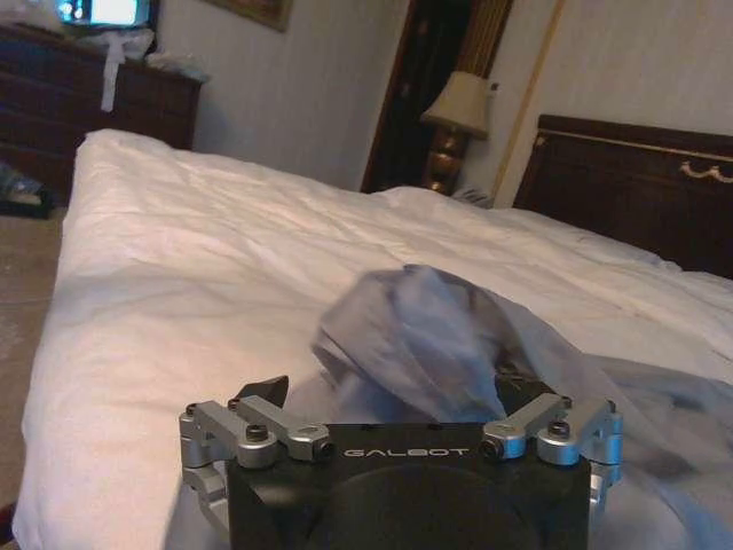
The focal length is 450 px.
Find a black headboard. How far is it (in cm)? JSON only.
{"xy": [643, 186], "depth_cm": 201.8}
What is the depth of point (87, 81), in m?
2.468
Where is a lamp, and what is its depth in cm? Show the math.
Pixel: (456, 111)
Opposite edges: (422, 175), (484, 79)
Size in the image = sqrt((484 - 422)**2 + (175 - 79)**2) = 114 px
Actual size ~ 67.3 cm
Distance from the camera = focal length * actual size / size in the image = 450 * 67.3 / 114 = 265.7 cm
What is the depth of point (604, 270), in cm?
115.8
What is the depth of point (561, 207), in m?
2.348
